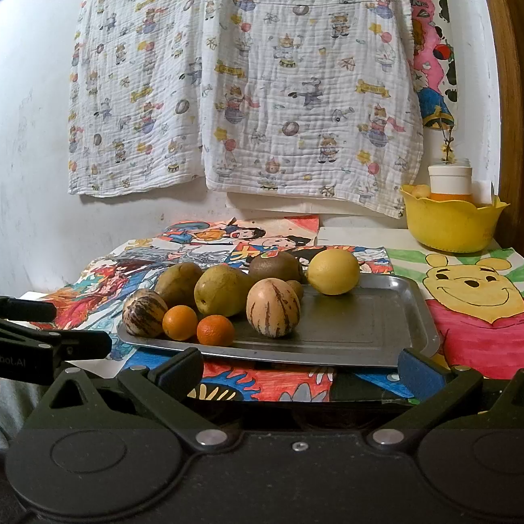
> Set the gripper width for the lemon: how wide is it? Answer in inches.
Maybe 2.5in.
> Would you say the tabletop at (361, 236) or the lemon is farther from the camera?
The tabletop is farther.
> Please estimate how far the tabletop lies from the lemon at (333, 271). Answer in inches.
Estimated: 11.1in.
